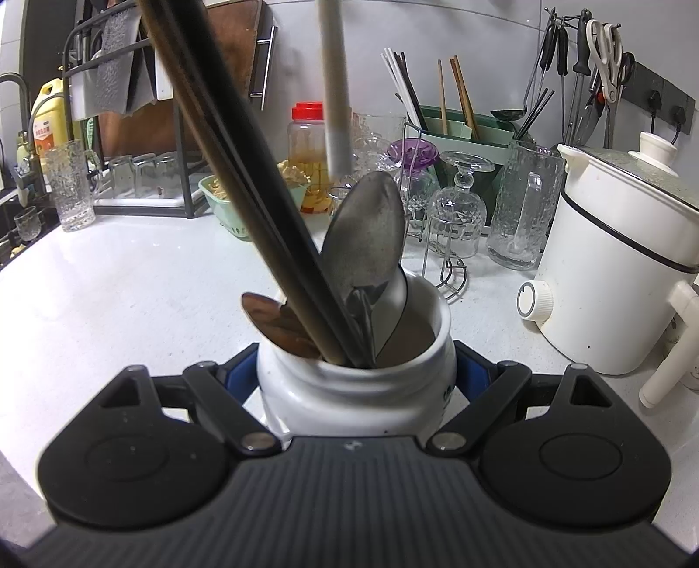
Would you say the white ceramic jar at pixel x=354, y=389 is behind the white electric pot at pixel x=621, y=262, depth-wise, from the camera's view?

No.

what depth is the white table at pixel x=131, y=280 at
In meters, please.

0.317 meters.

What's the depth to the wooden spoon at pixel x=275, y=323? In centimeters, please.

8.5 centimeters.

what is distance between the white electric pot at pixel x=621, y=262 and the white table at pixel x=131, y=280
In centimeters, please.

48.5 centimeters.

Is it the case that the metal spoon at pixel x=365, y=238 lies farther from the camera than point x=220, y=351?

No.

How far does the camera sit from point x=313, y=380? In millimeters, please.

84 millimeters.

